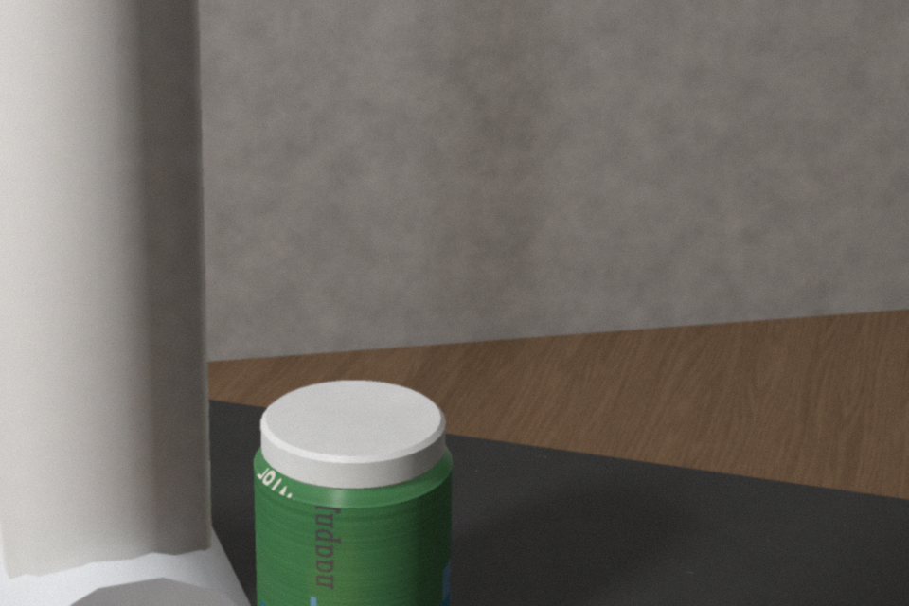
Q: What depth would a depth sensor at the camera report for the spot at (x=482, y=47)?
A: I'd say 324 cm.
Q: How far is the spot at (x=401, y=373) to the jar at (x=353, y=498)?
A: About 255 cm.
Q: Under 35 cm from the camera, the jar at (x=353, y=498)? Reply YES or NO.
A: NO
